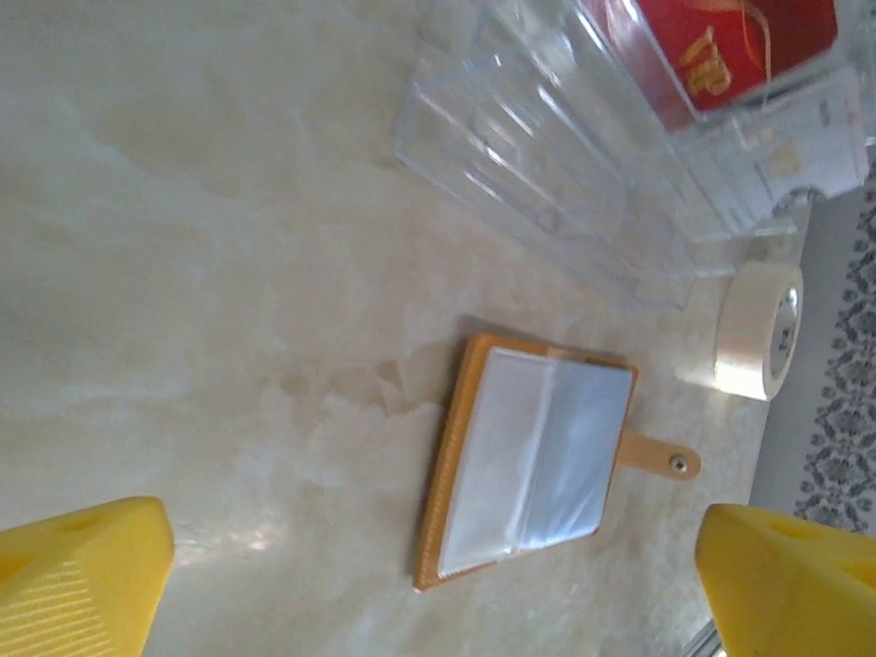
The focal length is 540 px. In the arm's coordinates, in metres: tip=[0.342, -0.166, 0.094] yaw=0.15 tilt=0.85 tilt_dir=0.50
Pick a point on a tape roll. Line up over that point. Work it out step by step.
Tape roll: at (758, 322)
Spot straight below the gripper: (221, 418)
Offset right in the image ≈ 0.417 m
Offset up in the image ≈ -0.019 m, after correcting for the viewing angle (in raw pixels, the point is above the landing spot)
Image right, in the arm's axes = (cos(yaw), sin(yaw)) = (cos(0.15), sin(0.15)) = (0.989, 0.149)
Image up, in the arm's axes = (-sin(yaw), cos(yaw)) = (-0.149, 0.989)
Move = offset right × image right + offset up × image up = 0.417 × (0.989, 0.149) + (-0.019) × (-0.149, 0.989) = (0.415, 0.043) m
Goal = tip + move = (0.342, -0.166) + (0.415, 0.043) = (0.757, -0.123) m
Length of the move = √(0.415² + 0.043²) = 0.417 m
Lined up to begin with (within 0.02 m)? 0.417 ≥ 0.02, so no
